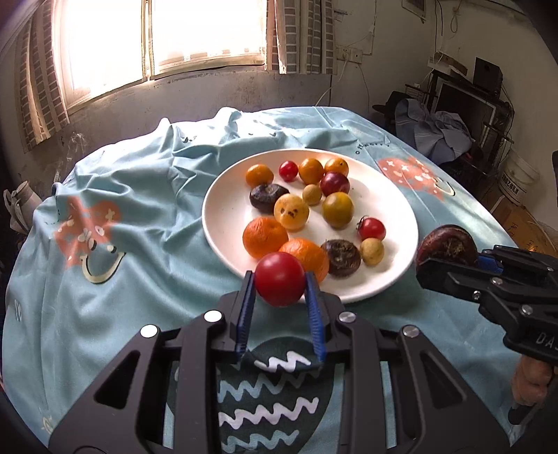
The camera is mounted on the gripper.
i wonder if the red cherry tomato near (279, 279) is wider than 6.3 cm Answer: no
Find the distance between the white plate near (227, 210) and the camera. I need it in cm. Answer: 25.4 cm
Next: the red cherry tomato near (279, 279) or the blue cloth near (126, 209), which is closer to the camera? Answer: the red cherry tomato
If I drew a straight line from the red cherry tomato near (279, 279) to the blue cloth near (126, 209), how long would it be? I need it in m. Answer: 0.259 m
